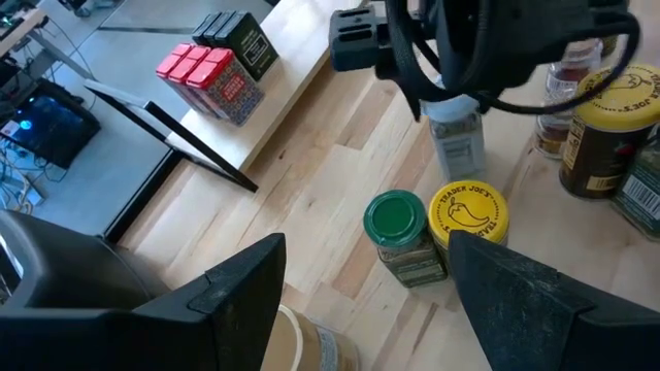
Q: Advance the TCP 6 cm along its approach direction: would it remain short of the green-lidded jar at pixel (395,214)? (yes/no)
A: yes
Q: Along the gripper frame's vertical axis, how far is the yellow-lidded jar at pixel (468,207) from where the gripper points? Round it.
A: 3 cm down
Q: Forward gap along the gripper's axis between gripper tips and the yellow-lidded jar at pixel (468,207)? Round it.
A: around 10 cm
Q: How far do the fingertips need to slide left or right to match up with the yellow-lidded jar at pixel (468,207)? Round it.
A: 8 cm right
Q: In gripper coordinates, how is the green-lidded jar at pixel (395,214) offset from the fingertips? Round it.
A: 3 cm right; 4 cm down; 12 cm forward
